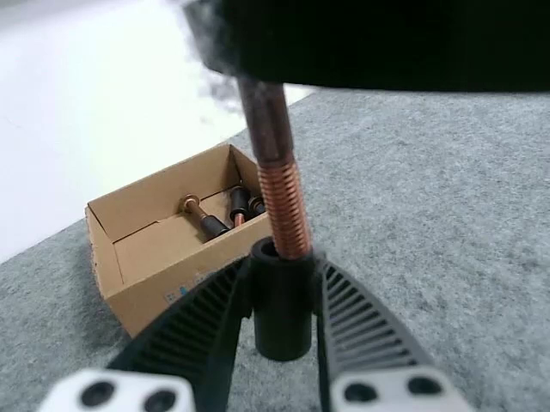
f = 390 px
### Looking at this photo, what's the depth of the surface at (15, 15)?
0.406 m

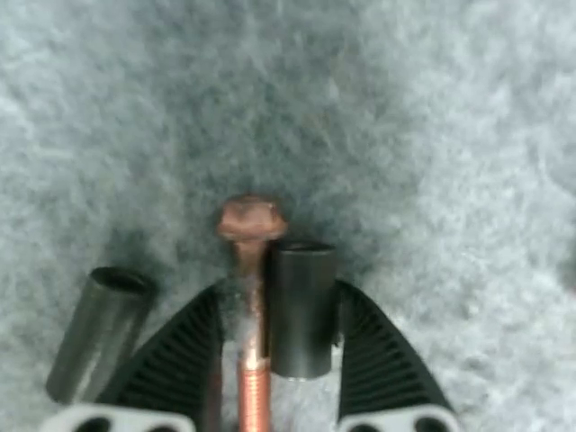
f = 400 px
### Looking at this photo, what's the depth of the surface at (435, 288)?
0.122 m

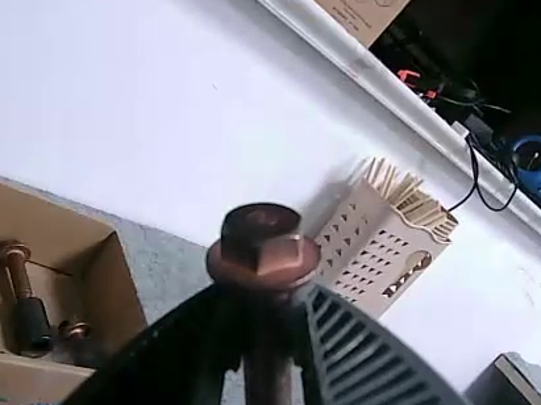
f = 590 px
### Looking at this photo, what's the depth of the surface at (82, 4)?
0.492 m

